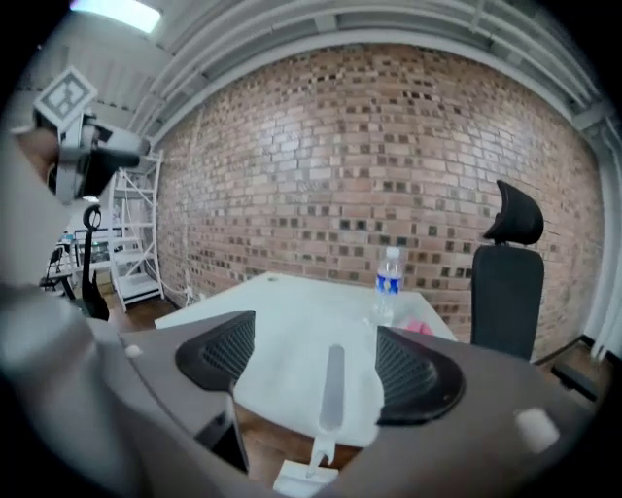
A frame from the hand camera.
pixel column 366, row 127 distance from viewpoint (cm):
57.0
sensor-to-pixel column 431, row 290 distance (cm):
55.3
more distant of pixel column 405, row 273 / pixel column 272, row 111:
pixel column 272, row 111
distance camera to pixel column 423, row 151 (cm):
50.4
camera range to pixel column 333, row 188 (cm):
65.7
viewer distance to pixel column 189, row 165 (cm):
100.3
estimated 3D distance, pixel column 366, row 127 to pixel column 333, row 188 (cm):
35.1
